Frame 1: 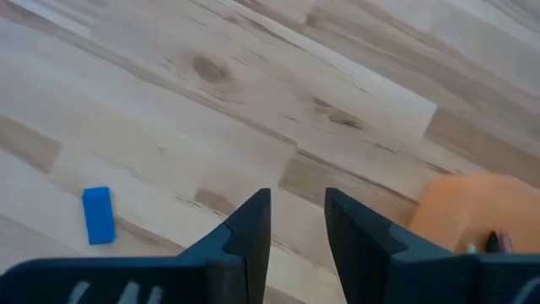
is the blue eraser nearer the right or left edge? Left.
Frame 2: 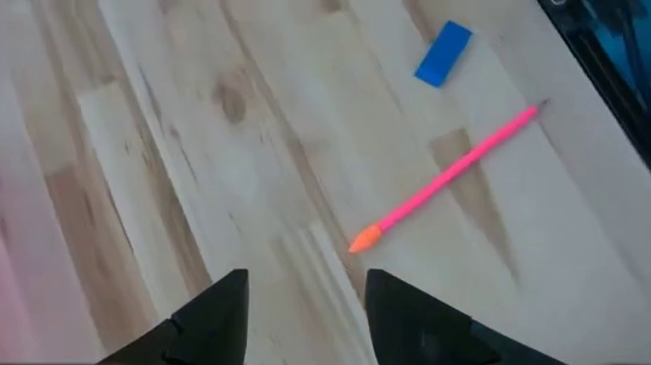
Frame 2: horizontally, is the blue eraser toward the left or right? Right.
